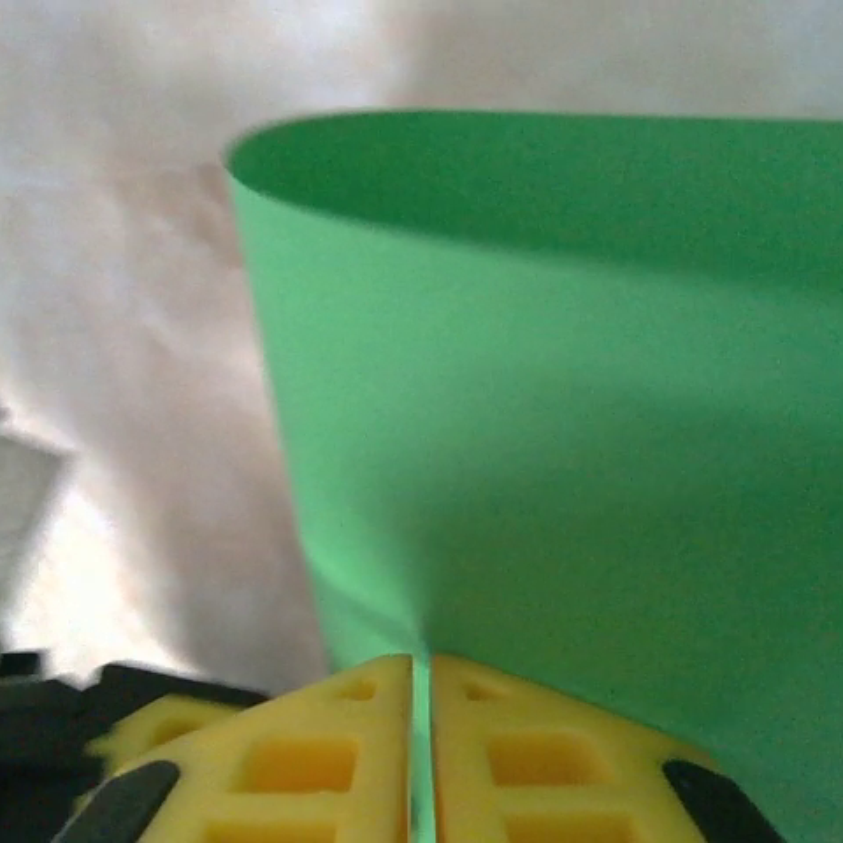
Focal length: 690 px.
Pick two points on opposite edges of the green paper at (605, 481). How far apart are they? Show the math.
True size ≈ 6.6 cm
Opposite edges: (605, 118), (605, 706)
Apparent size = 706 − 118 = 588 px
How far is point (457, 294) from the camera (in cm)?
6.9
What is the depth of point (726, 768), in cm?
6.5
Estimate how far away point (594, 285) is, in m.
0.06
